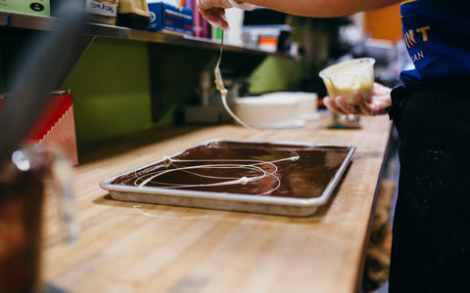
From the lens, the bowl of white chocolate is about 1.331 meters away.
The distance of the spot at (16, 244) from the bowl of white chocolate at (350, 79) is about 0.846 meters.
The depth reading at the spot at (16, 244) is 0.719 meters.
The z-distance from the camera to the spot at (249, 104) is 1.746 meters.
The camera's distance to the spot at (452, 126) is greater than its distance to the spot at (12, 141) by 0.320 meters.
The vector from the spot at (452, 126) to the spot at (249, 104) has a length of 0.800 meters.
